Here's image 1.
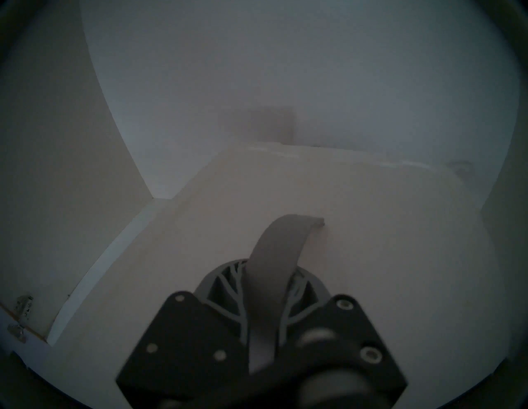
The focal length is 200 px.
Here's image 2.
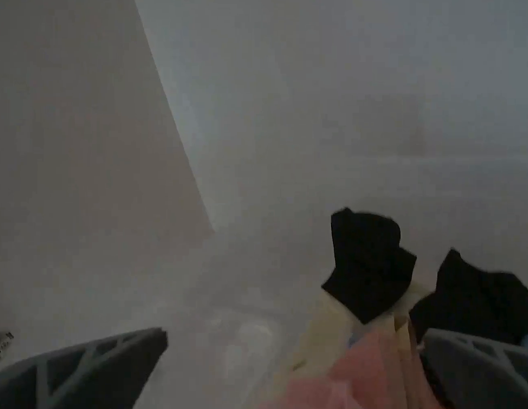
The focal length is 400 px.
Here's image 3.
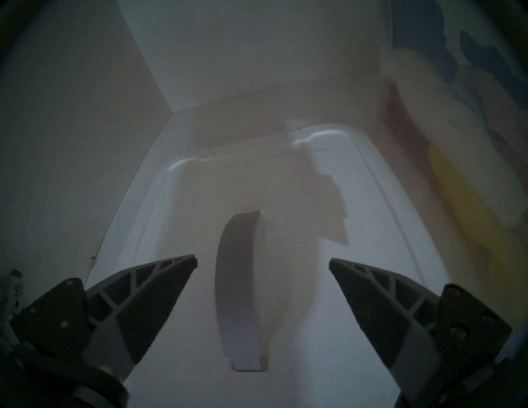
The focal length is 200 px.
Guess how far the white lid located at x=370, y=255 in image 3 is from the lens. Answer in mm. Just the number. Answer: 153
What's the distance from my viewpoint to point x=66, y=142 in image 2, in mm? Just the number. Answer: 622
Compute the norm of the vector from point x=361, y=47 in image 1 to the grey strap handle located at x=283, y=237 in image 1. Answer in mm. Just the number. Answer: 351
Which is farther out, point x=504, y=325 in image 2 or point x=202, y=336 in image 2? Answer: point x=202, y=336 in image 2
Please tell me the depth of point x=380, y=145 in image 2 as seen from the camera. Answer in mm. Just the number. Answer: 577
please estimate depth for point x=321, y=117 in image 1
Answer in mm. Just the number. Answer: 373
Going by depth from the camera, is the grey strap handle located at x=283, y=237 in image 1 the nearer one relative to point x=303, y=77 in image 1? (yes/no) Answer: yes
